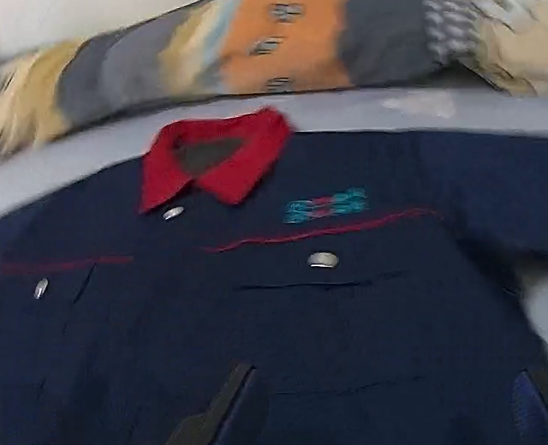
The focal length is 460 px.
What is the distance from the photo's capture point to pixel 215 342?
0.30 metres

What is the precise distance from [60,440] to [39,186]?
1.491 feet

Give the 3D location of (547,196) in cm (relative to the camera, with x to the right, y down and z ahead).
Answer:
(21.5, -2.4, 31.7)

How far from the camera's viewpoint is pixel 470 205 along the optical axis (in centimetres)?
33.8

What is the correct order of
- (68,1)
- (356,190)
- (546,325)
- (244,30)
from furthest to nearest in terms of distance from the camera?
(68,1) → (244,30) → (356,190) → (546,325)

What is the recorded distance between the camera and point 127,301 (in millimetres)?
355

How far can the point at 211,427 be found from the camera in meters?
0.09

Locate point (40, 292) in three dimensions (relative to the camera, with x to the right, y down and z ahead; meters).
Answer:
(-0.227, 0.061, 0.395)

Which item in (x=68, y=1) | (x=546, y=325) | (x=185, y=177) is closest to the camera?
(x=546, y=325)

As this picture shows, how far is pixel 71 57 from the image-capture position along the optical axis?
2.285ft

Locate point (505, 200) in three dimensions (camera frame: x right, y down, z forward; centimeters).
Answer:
(18.2, -1.9, 32.9)

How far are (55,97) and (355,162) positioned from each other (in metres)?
0.55

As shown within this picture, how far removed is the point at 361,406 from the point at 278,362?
6.3cm

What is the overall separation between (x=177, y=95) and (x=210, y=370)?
1.505ft

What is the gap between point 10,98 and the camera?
0.73 meters

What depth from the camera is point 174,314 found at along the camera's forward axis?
1.088 feet

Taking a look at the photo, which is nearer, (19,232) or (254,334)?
(254,334)

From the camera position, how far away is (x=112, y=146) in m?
0.64

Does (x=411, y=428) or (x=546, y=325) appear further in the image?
(x=546, y=325)

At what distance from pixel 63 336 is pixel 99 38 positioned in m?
0.56

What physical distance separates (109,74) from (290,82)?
284 millimetres

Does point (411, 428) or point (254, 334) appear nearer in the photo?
point (411, 428)

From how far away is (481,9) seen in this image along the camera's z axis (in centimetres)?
46.7
